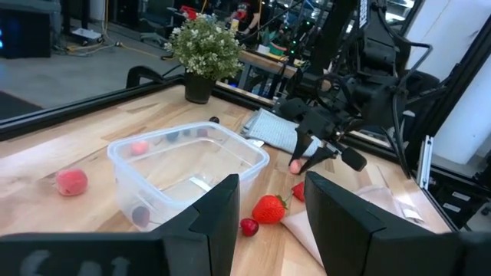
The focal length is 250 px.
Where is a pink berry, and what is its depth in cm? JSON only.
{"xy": [72, 180], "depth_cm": 27.9}
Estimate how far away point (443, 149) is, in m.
0.825
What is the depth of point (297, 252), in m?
0.312
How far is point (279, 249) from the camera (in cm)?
30.7
